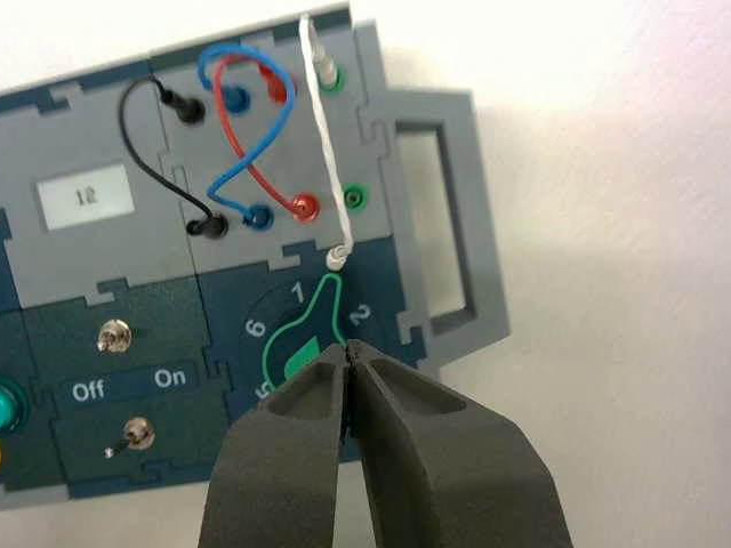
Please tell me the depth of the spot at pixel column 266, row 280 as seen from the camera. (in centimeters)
24.2 centimeters

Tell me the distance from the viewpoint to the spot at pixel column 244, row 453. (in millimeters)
72 millimeters

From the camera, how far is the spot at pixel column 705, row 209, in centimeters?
32.5 centimeters

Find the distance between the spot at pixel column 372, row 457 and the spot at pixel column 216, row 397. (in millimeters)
162 millimeters

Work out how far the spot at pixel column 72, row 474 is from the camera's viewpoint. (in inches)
10.1 inches

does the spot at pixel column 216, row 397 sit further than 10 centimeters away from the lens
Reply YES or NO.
YES

